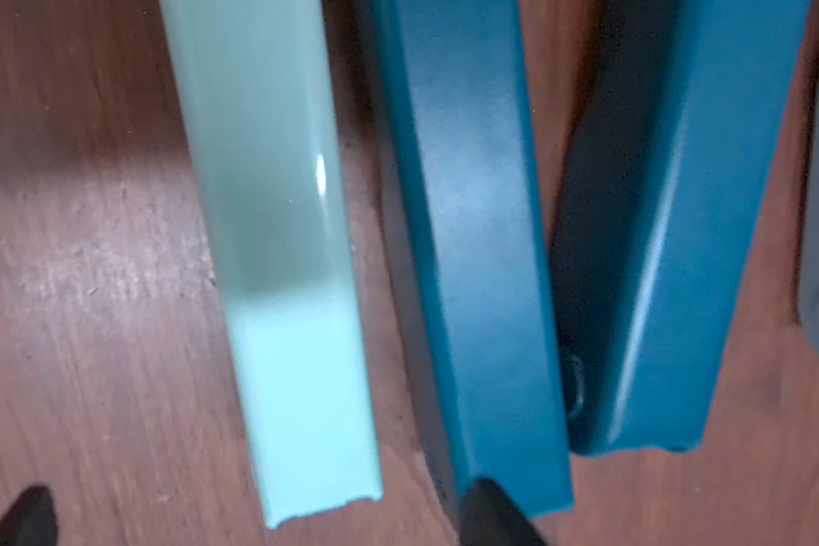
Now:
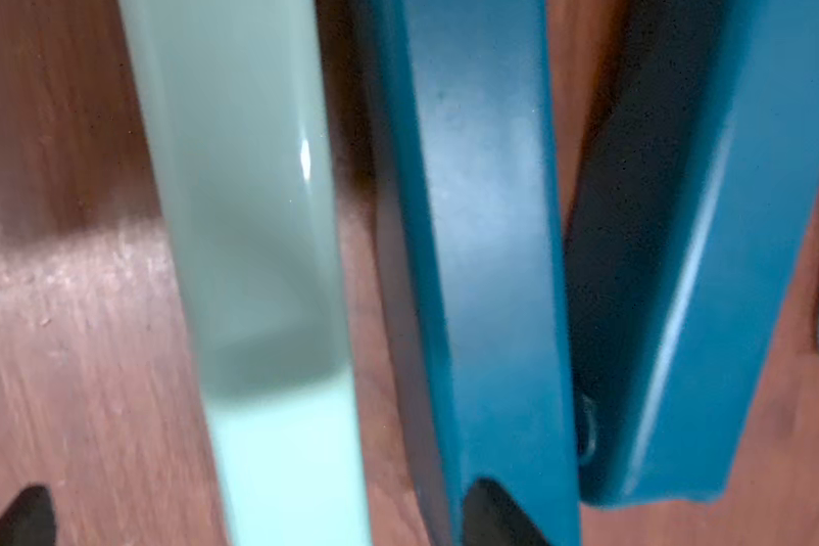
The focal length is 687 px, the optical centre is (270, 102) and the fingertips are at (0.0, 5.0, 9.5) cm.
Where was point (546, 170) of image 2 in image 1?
[525, 147]
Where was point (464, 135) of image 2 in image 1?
[451, 113]
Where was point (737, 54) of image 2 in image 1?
[689, 50]
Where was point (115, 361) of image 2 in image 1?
[153, 326]
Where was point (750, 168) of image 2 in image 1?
[708, 148]
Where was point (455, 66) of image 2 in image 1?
[442, 55]
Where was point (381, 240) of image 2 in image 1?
[385, 217]
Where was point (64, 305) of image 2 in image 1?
[109, 275]
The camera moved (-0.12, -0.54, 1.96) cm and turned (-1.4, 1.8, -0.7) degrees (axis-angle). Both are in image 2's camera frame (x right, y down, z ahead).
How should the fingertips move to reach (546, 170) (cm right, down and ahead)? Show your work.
In image 1: (525, 147)
Lens distortion: small
With the camera's turn undone = (525, 147) rotated by (1.4, -1.8, 0.7) degrees = (500, 133)
Parallax in x = 500 - 546 = -46 px
Pixels from centre = 500 - 270 = 230 px
Depth = (focal length * move right - pixels from centre * move ahead) / parallax = (687 * (-0.12) - 230 * 1.96) / (-46) = (-82.44 - 450.8) / (-46) = -533.24 / (-46) = 11.6 cm
Right of the camera = (x - centre x) * depth / focal length = (546 - 270) * 11.6 / 687 = 4.7 cm
Down from the camera = (y - centre y) * depth / focal length = (170 - 102) * 11.6 / 687 = 1.1 cm
Offset = (right, down, depth) - fingertips = (4.7, 1.1, 11.6) - (0.0, 5.0, 9.5) = (4.7, -3.9, 2.1) cm
Would the fingertips close on that exact spot? no
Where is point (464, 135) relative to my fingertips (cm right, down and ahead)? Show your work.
In image 1: (451, 113)
Lens distortion: small
With the camera's turn undone = (451, 113) rotated by (1.4, -1.8, 0.7) degrees = (428, 98)
Parallax in y = 98 - 135 = -37 px
Pixels from centre = 98 - 102 = -4 px
Depth = (focal length * move down - pixels from centre * move ahead) / parallax = (687 * (-0.54) - (-4) * 1.96) / (-37) = (-370.98 - (-7.84)) / (-37) = -363.14 / (-37) = 9.8 cm
Right of the camera = (x - centre x) * depth / focal length = (464 - 270) * 9.8 / 687 = 2.8 cm
Down from the camera = (y - centre y) * depth / focal length = (135 - 102) * 9.8 / 687 = 0.5 cm
Offset = (right, down, depth) - fingertips = (2.8, 0.5, 9.8) - (0.0, 5.0, 9.5) = (2.8, -4.5, 0.3) cm
Would the fingertips close on that exact spot? no
